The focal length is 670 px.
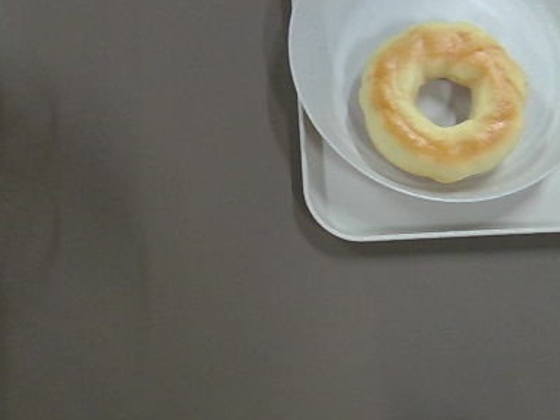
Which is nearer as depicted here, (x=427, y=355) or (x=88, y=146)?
(x=427, y=355)

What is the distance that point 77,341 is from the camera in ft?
1.327

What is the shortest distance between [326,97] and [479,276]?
0.490 feet

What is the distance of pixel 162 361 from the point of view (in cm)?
40.2

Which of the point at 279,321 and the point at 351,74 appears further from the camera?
the point at 351,74

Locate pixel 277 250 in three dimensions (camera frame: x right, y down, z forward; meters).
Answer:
(-0.001, 0.025, 0.420)

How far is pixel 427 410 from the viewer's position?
1.299ft

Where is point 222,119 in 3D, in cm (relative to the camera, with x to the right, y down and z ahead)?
(-3.7, -5.9, 44.2)

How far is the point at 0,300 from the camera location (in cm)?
41.0

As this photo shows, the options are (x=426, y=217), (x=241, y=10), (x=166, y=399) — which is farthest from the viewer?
(x=241, y=10)

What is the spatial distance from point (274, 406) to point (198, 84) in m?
0.212

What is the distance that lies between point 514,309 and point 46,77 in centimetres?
33.5

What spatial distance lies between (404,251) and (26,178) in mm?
243

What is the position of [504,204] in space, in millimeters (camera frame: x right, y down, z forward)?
(144, -4, 428)

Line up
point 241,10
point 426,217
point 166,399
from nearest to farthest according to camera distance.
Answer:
1. point 166,399
2. point 426,217
3. point 241,10

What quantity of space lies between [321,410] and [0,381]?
0.629 ft

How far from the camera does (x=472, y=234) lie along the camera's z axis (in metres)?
0.411

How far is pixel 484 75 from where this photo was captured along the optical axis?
1.363 feet

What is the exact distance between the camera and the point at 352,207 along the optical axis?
0.425 meters

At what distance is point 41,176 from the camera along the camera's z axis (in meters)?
0.431

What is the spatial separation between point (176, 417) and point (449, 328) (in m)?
0.174

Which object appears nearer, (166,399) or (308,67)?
(166,399)

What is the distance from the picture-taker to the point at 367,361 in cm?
40.3
